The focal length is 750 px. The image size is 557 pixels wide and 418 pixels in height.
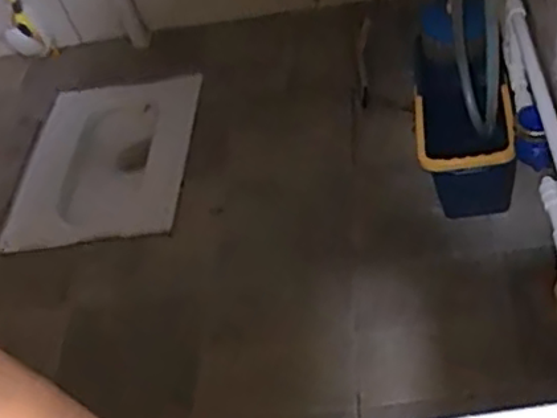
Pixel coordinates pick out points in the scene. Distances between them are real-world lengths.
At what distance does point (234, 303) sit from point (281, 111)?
536 millimetres

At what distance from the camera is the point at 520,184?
4.794 ft

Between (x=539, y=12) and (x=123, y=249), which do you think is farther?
(x=123, y=249)

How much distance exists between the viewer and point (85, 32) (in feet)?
6.688

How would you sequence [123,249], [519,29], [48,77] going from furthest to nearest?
[48,77]
[123,249]
[519,29]

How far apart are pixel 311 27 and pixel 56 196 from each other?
73.0 centimetres

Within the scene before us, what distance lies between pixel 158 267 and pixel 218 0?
0.699 metres

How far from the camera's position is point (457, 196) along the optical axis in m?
1.528

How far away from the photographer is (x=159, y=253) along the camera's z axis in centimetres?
177.9

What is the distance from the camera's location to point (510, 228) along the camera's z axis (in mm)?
1541

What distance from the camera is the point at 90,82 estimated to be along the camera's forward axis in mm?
2025

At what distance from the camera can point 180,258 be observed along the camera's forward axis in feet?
5.817

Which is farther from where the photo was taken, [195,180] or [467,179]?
[195,180]

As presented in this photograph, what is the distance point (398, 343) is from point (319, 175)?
542 mm

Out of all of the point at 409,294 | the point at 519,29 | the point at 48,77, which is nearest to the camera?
the point at 519,29

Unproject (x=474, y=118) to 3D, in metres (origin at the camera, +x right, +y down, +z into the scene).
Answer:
(0.432, -0.200, 1.608)

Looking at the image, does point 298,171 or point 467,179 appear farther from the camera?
point 298,171

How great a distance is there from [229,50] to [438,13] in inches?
23.01

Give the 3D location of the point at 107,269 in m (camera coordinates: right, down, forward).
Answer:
(-0.356, 0.128, 1.778)

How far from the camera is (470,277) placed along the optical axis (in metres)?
1.509

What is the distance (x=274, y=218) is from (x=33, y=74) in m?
0.703

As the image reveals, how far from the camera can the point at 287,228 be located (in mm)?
1797

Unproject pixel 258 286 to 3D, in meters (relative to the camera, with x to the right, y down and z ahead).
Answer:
(-0.032, 0.167, 1.703)
